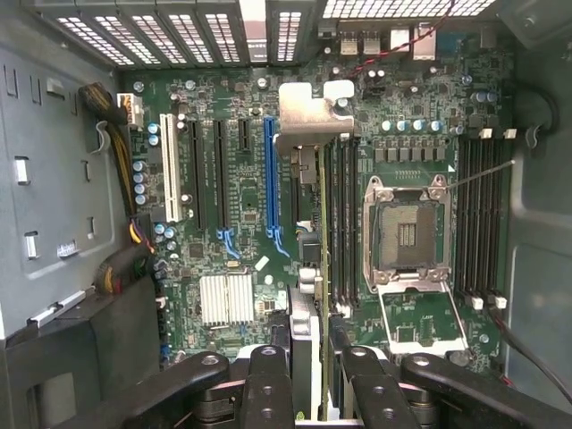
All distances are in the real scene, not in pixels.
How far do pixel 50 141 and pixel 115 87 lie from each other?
0.10 meters

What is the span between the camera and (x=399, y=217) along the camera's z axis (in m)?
0.30

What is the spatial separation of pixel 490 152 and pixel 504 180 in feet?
0.10

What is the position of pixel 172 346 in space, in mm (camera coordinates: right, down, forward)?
(-100, 113, 311)

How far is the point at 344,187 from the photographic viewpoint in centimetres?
29.7

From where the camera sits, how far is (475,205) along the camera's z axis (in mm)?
302

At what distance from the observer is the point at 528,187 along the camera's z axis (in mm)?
289

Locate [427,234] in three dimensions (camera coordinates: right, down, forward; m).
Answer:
(0.124, 0.014, 0.305)

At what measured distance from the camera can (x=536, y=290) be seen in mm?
281

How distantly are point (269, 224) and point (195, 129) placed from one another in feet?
0.32

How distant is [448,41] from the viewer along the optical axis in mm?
281

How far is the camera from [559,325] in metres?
0.26

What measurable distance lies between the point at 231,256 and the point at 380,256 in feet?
0.42

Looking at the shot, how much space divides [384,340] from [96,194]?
26.6cm

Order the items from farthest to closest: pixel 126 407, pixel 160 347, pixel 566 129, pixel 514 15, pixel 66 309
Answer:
pixel 160 347
pixel 566 129
pixel 514 15
pixel 66 309
pixel 126 407

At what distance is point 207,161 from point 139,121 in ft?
0.20

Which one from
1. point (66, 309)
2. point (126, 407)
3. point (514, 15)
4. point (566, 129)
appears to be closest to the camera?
point (126, 407)

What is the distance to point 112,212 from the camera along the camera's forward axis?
0.27 meters

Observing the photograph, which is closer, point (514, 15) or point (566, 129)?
point (514, 15)

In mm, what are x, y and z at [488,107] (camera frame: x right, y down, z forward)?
(173, -95, 296)

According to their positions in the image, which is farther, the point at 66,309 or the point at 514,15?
the point at 514,15

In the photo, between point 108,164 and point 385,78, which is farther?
point 385,78

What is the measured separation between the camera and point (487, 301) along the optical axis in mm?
297
